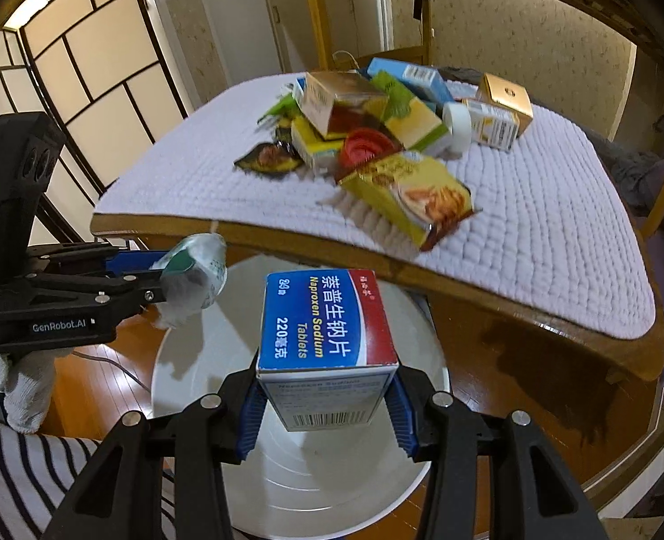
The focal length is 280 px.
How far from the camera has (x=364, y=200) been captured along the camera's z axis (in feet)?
0.61

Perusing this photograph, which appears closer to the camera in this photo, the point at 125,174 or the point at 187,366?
the point at 187,366

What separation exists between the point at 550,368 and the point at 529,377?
4.77 inches

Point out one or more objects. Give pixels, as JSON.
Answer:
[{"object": "table", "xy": [564, 250]}]

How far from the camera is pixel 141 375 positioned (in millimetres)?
1030

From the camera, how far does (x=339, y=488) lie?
0.748 ft

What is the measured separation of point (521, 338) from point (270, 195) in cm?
108.6

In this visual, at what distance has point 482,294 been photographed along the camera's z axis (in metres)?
0.15

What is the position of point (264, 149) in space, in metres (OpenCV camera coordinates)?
(-0.068, -0.123, 0.255)

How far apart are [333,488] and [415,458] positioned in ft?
0.84

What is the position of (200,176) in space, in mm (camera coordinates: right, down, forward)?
(-138, -101, 257)

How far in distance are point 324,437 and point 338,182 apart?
1.203 ft

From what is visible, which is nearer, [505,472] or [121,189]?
[505,472]

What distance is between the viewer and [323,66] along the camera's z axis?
117.7 cm

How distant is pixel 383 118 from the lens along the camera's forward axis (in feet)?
0.71

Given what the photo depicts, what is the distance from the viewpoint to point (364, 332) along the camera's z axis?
0.292 feet

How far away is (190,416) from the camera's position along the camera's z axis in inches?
2.47

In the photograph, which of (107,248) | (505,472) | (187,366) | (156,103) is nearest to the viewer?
(505,472)
